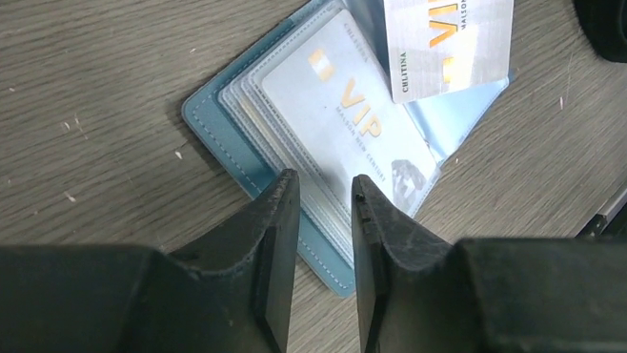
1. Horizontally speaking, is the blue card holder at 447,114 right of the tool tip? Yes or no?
yes
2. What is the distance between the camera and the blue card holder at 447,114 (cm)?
20.3 cm
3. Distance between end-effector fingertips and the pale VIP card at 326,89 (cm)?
3.5 cm
